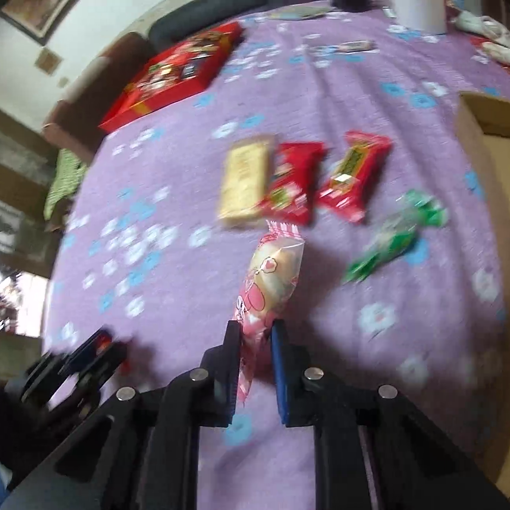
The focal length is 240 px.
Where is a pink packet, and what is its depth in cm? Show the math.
Position in the image: (269, 284)
Opposite edges: (236, 302), (277, 317)
Size in the image = √((277 − 236)² + (317 − 302)²) = 44 px
Real size ≈ 2.2 cm
Depth = focal length × real size ÷ size in the image = 240 × 2.2 ÷ 44 = 12.0 cm
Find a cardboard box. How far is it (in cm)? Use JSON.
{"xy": [128, 108], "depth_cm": 31.6}
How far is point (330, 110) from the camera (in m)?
0.172
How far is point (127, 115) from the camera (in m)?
0.330
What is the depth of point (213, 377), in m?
0.078
